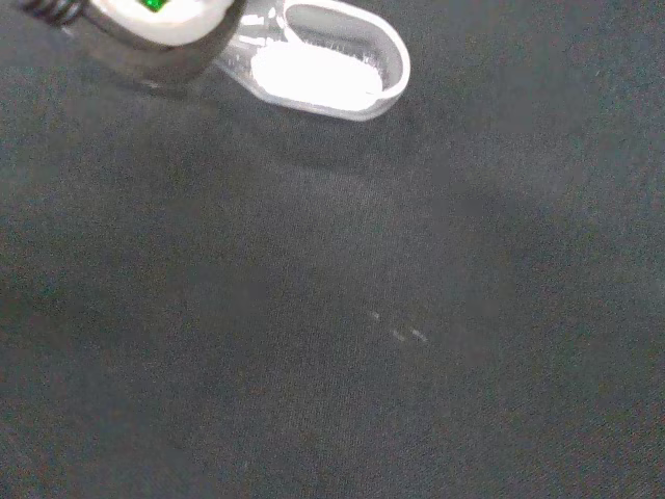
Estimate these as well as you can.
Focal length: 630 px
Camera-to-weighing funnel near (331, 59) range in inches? About 8.8 inches.
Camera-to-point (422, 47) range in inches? About 9.4 inches.
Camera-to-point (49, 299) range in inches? About 7.3 inches.
